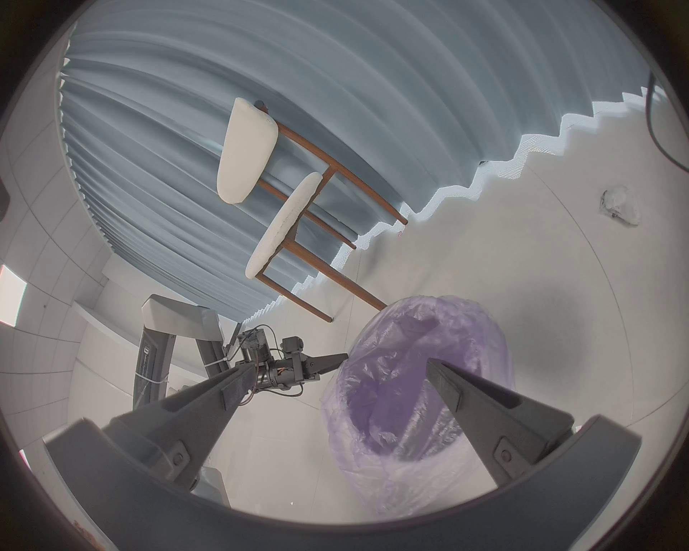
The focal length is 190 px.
Question: depth of the spot at x=445, y=271
Answer: 20.2 inches.

Question: depth of the spot at x=386, y=328
Answer: 10.5 inches.

Question: Let me know the depth of the spot at x=203, y=286.
Answer: 68.4 inches.

Question: Which is at a greater distance from the camera, the spot at x=433, y=346 or the spot at x=246, y=209?
Answer: The spot at x=246, y=209.

Question: i need the depth for the spot at x=311, y=369
Answer: 12.2 inches.

